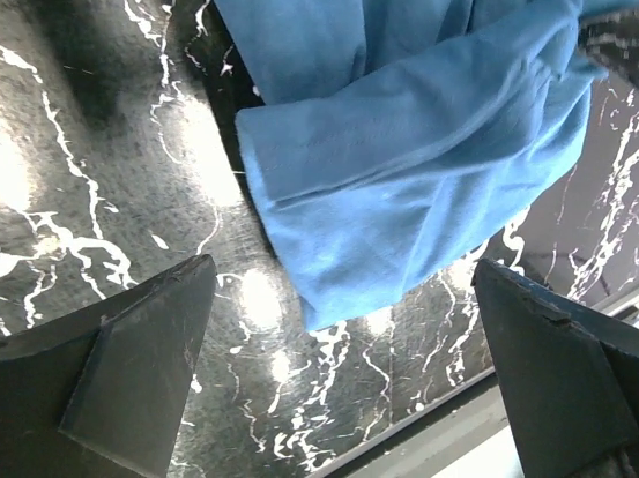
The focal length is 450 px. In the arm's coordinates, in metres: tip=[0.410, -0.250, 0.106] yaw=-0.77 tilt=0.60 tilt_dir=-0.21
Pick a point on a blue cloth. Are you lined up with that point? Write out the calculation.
Blue cloth: at (423, 82)
Where the gripper would land, going straight down: (253, 157)
Error right in the picture ≈ 0.050 m
Error up in the picture ≈ 0.044 m
Picture right, in the arm's axes = (cos(yaw), sin(yaw)) = (cos(-0.77), sin(-0.77)) = (0.718, -0.696)
Picture up, in the arm's axes = (-sin(yaw), cos(yaw)) = (0.696, 0.718)
Move = error right * picture right + error up * picture up = 0.050 * (0.718, -0.696) + 0.044 * (0.696, 0.718) = (0.067, -0.003) m
Goal = tip + move = (0.410, -0.250) + (0.067, -0.003) = (0.477, -0.253) m
Distance to move = sqrt(0.067^2 + (-0.003)^2) = 0.067 m
Lined up (within 0.02 m)? 0.067 >= 0.02, so no
